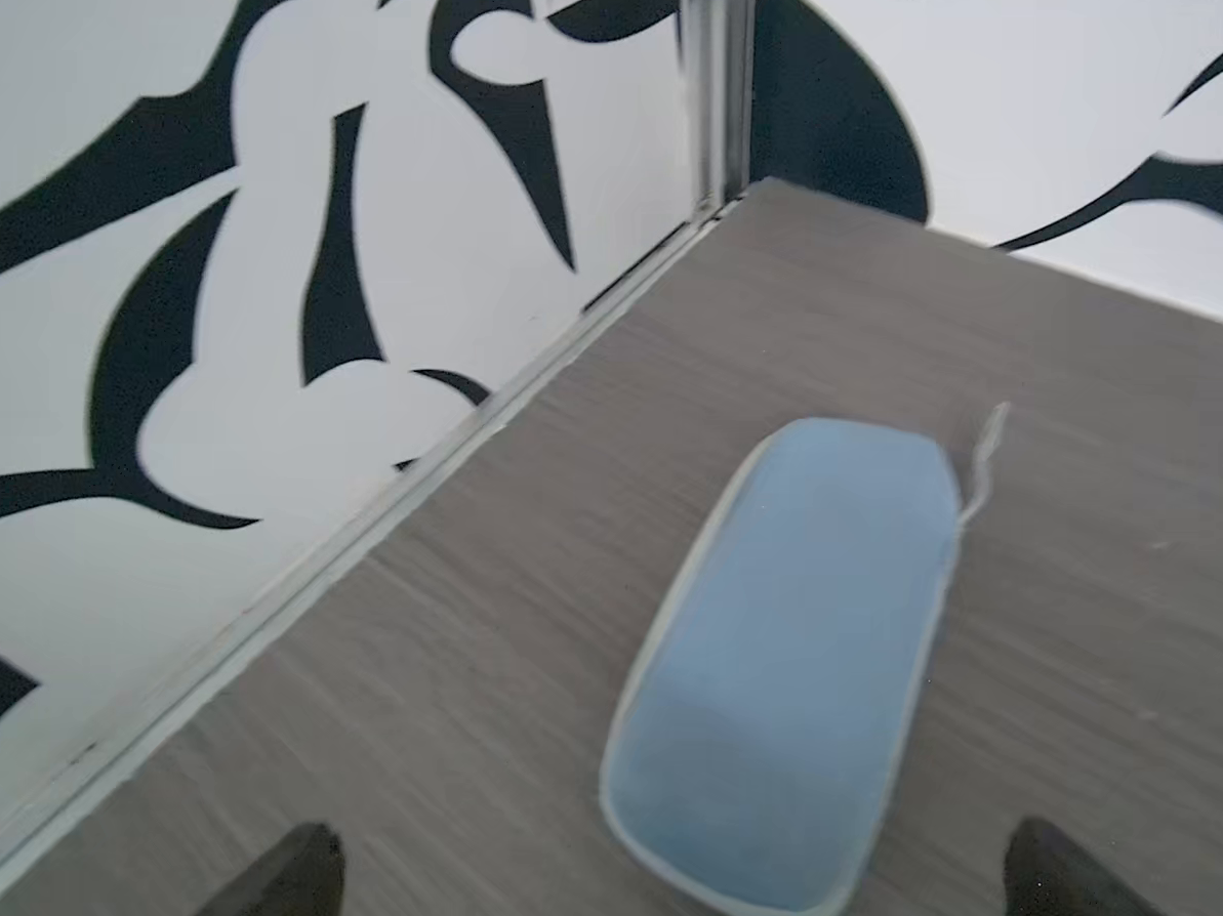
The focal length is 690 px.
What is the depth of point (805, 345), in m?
0.37
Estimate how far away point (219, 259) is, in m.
0.27
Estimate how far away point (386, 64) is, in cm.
29.4
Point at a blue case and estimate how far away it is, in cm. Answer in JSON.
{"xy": [785, 676], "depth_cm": 20.7}
